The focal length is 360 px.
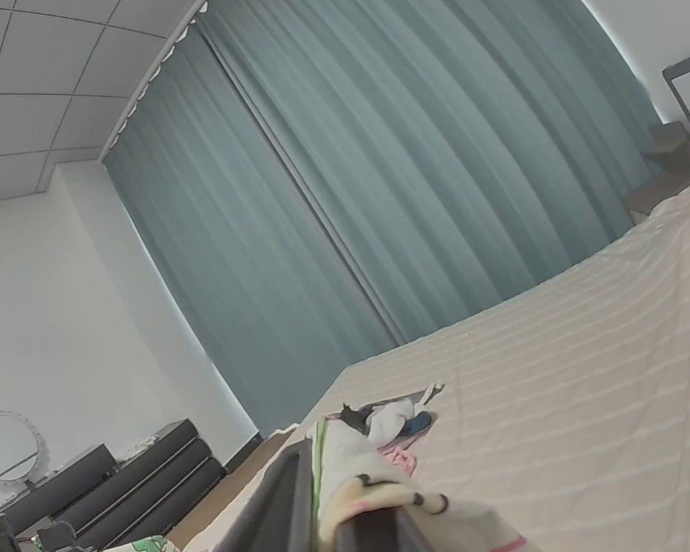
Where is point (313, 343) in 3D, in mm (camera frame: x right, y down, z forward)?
(-207, 452, 2350)

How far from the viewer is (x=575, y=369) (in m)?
0.79

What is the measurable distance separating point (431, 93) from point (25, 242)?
3.22 m

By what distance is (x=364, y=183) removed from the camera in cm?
189.4

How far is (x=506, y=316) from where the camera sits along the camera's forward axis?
135.3 cm

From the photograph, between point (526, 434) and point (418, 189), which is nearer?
point (526, 434)

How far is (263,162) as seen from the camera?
2100mm

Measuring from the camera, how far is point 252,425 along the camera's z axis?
9.445 ft

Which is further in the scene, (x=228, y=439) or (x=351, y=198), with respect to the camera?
(x=228, y=439)

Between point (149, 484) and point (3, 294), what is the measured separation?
1.79m

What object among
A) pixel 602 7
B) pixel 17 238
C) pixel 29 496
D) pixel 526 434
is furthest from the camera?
pixel 17 238

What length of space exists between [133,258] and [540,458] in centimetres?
302.1

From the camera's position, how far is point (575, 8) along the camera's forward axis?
4.026ft

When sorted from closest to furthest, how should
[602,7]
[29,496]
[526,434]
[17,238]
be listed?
[526,434] < [602,7] < [29,496] < [17,238]

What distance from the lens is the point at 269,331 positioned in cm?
247.8

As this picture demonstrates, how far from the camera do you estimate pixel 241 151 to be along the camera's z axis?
2.14 metres

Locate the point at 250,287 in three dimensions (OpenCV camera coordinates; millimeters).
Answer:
(-661, 83, 2434)

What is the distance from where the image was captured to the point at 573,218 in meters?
1.53

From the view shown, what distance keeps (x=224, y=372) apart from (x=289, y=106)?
2.12 meters

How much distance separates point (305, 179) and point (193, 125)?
3.256 ft

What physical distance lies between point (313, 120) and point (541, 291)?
1452 millimetres

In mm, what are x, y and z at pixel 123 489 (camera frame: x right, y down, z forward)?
(-1410, 1427, 1867)

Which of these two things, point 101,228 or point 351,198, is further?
point 101,228
